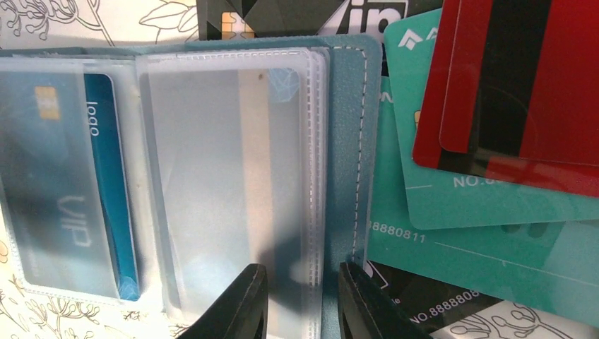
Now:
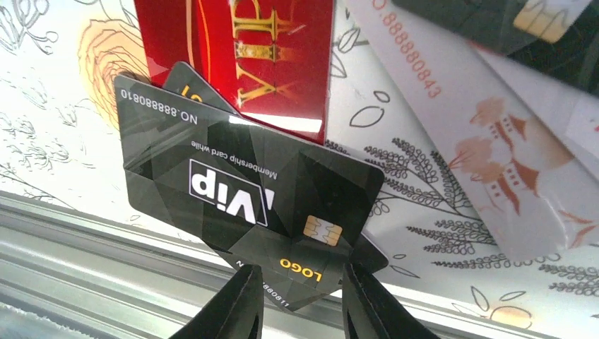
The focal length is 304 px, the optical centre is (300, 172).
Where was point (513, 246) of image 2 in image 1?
out of view
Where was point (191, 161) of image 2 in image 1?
out of view
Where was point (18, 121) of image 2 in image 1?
out of view
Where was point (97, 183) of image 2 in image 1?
out of view
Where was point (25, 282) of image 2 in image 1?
out of view
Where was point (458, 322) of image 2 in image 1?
out of view
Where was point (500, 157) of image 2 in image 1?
out of view
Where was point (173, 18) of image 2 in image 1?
out of view
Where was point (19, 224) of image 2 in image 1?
out of view
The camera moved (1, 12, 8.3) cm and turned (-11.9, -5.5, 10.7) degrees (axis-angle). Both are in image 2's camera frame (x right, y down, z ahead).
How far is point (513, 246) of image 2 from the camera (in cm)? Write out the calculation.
Same point in image 1: out of view, so can't triangulate
Depth by eye ≈ 7.8 cm
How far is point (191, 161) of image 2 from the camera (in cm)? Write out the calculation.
Same point in image 1: out of view, so can't triangulate
Depth by eye ≈ 9.8 cm
